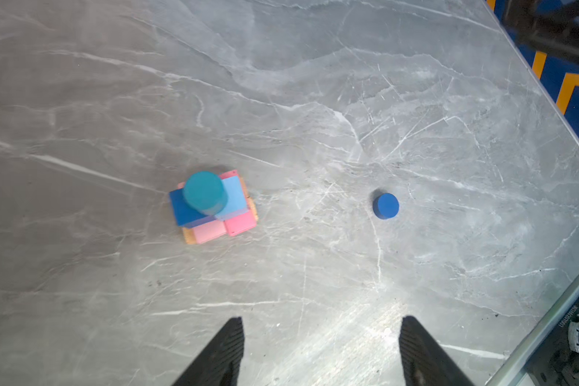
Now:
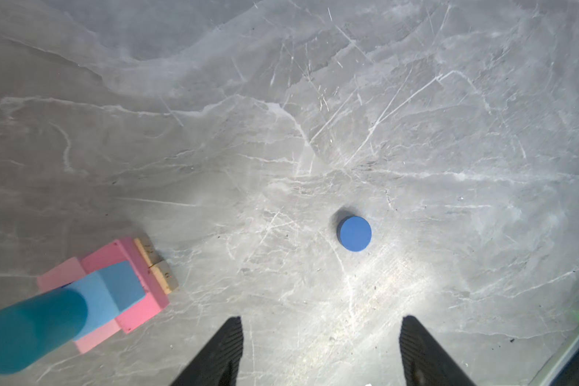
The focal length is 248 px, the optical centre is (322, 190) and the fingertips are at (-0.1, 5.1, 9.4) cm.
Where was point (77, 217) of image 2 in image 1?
[198, 157]
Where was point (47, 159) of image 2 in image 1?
[186, 116]
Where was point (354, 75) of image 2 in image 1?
[391, 106]
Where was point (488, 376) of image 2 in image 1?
[479, 341]
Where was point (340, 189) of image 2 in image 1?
[377, 176]
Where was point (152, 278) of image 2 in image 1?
[249, 204]
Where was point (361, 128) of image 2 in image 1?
[394, 139]
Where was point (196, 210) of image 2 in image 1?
[278, 170]
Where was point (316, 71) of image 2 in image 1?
[367, 98]
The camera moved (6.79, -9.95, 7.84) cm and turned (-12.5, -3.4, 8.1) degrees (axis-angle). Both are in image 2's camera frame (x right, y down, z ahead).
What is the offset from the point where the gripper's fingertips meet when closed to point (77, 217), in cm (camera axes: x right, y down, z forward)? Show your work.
Same point in image 1: (198, 157)
Lens distortion: small
Without the rotation = (198, 157) rotated by (12.5, 3.4, -8.1) degrees = (203, 119)
Disparity in x = 203 - 77 = 126 px
Pixels from centre = 203 - 322 = -119 px
Depth = (focal length · move right - pixels from centre · move ahead) / disparity = (248 · 6.79 - (-119) · 7.84) / 126 = (1683.92 - (-932.96)) / 126 = 2616.88 / 126 = 20.8 cm
Right of the camera ≈ -20.6 cm
Down from the camera ≈ 2.1 cm
From the fingertips = (right, down, depth) - fingertips = (-20.6, 2.1, 20.8) - (-0.1, 5.1, 9.4) = (-20.5, -3.0, 11.4) cm
Would the fingertips close on that exact spot? no
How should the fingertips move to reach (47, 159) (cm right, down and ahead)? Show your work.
Same point in image 1: (186, 116)
Lens distortion: small
Without the rotation = (186, 116) rotated by (12.5, 3.4, -8.1) degrees = (181, 77)
Disparity in x = 181 - 47 = 134 px
Pixels from centre = 181 - 322 = -141 px
Depth = (focal length · move right - pixels from centre · move ahead) / disparity = (248 · 6.79 - (-141) · 7.84) / 134 = (1683.92 - (-1105.44)) / 134 = 2789.36 / 134 = 20.8 cm
Right of the camera ≈ -23.2 cm
Down from the camera ≈ -2.4 cm
From the fingertips = (right, down, depth) - fingertips = (-23.2, -2.4, 20.8) - (-0.1, 5.1, 9.4) = (-23.1, -7.5, 11.4) cm
Would the fingertips close on that exact spot? no
